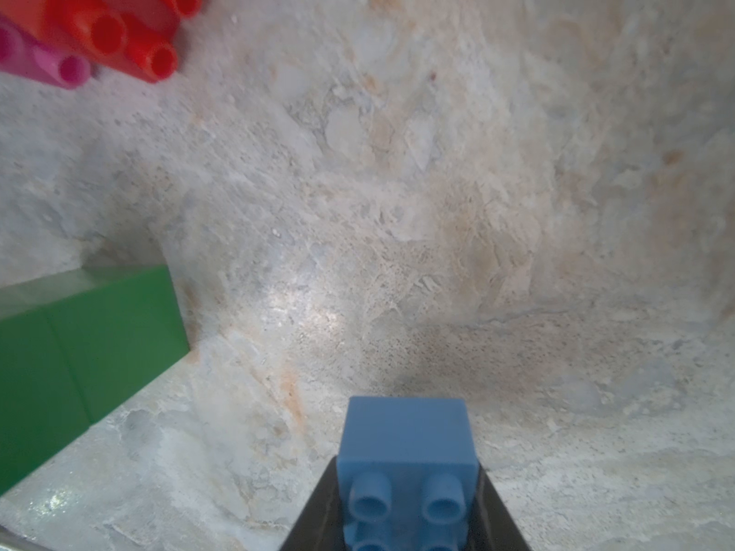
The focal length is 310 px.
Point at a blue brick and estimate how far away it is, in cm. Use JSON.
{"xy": [407, 454], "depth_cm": 7.3}
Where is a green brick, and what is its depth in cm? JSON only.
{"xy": [79, 334], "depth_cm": 8.1}
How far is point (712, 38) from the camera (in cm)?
8.5
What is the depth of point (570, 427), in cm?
12.2
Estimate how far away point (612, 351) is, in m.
0.113
